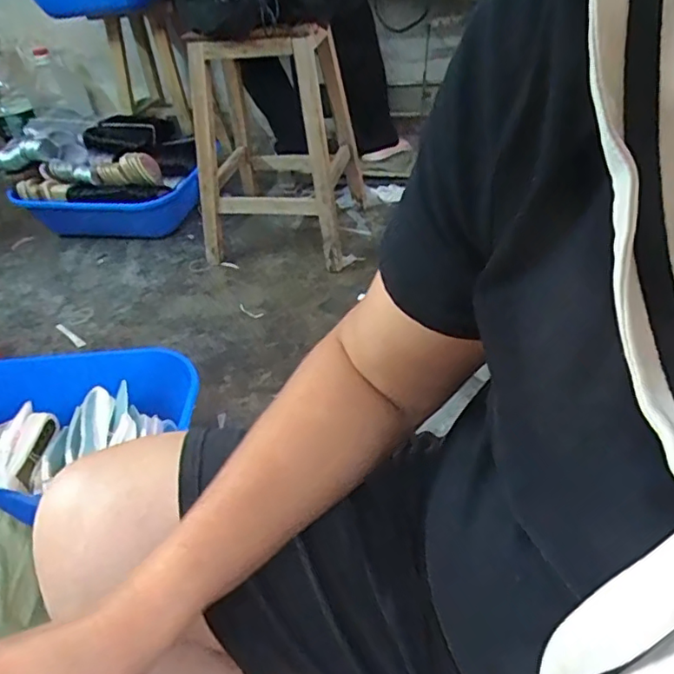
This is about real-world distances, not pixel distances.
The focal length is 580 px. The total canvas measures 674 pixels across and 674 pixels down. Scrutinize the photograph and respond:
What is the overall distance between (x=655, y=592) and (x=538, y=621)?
0.098 m

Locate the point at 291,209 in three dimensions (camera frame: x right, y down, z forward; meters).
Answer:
(-0.122, -0.341, 1.557)

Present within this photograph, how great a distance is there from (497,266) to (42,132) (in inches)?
77.04

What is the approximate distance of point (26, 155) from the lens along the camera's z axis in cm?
166.5

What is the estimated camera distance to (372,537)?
0.431 m

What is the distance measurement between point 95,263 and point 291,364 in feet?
2.726

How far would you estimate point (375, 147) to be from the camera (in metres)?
1.959

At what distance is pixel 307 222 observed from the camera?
182.0 centimetres

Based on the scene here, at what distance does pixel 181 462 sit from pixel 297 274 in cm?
114.7

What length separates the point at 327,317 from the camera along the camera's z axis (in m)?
1.468

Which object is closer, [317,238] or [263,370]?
[263,370]

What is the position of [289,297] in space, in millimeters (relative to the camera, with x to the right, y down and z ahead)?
(-124, -104, 1521)

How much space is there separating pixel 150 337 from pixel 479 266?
130.7cm

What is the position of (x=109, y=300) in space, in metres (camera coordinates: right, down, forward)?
(-0.616, -0.100, 1.575)

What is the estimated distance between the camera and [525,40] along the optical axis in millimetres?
206

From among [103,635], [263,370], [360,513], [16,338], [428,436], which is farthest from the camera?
[16,338]

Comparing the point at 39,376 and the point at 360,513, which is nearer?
the point at 360,513

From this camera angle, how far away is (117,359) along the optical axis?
1.092 m

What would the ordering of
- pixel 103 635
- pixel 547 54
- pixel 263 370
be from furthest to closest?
pixel 263 370, pixel 103 635, pixel 547 54

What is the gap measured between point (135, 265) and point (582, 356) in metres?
1.696

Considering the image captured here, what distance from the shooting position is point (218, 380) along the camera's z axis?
1291mm

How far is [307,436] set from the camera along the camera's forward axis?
0.373 m

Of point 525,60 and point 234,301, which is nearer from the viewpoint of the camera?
point 525,60
